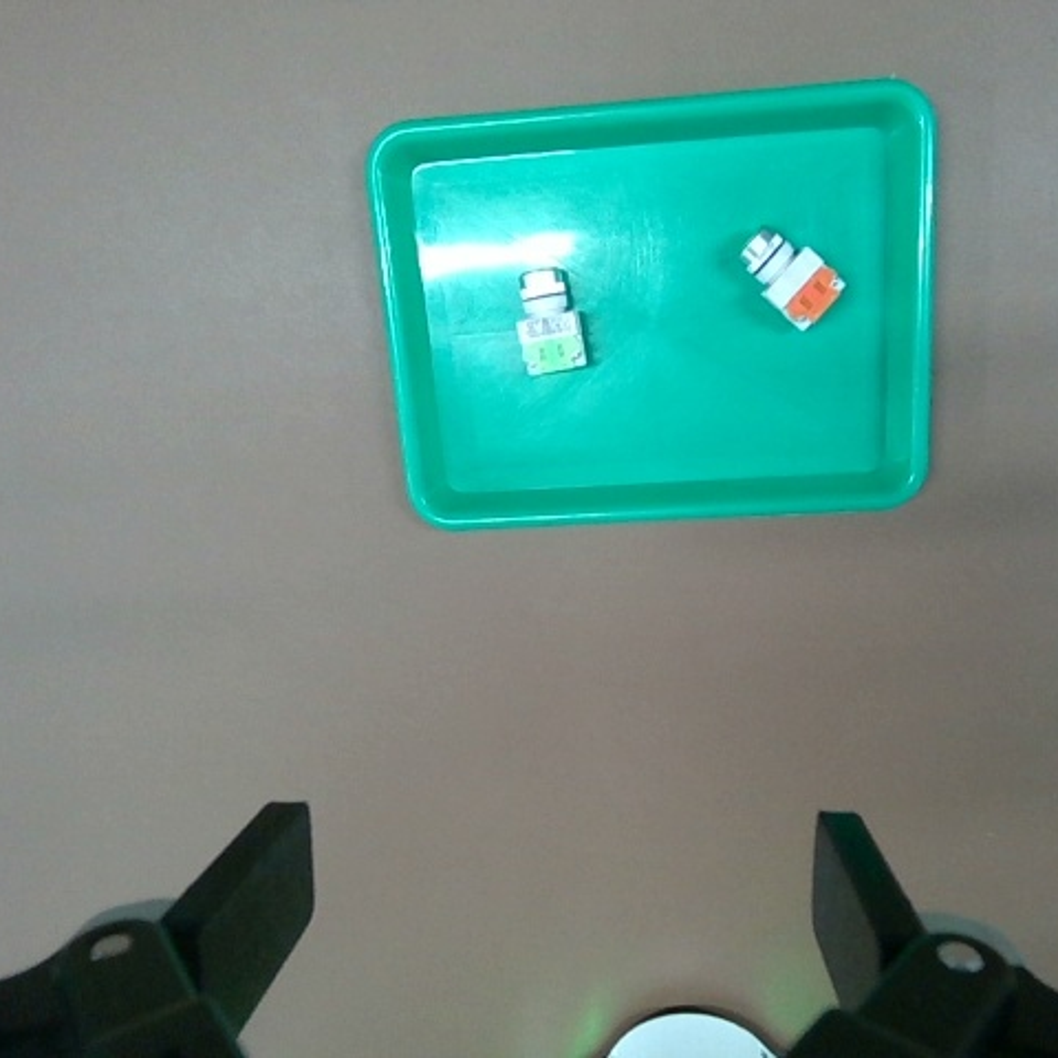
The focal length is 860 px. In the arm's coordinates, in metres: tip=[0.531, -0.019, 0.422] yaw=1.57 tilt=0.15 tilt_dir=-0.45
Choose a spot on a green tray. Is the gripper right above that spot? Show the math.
Green tray: at (710, 408)
Where the gripper would land: (641, 494)
Offset right in the image ≈ 0.046 m
Offset up in the image ≈ 0.055 m
Image right, in the arm's axes = (cos(yaw), sin(yaw)) = (cos(1.57), sin(1.57)) = (0.001, 1.000)
Image up, in the arm's axes = (-sin(yaw), cos(yaw)) = (-1.000, 0.001)
Move = offset right × image right + offset up × image up = 0.046 × (0.001, 1.000) + 0.055 × (-1.000, 0.001) = (-0.055, 0.046) m
New position = tip + move = (0.531, -0.019) + (-0.055, 0.046) = (0.476, 0.027) m
Distance to move = √((-0.055)² + 0.046²) = 0.072 m
Lined up (within 0.02 m)? 0.072 ≥ 0.02, so no
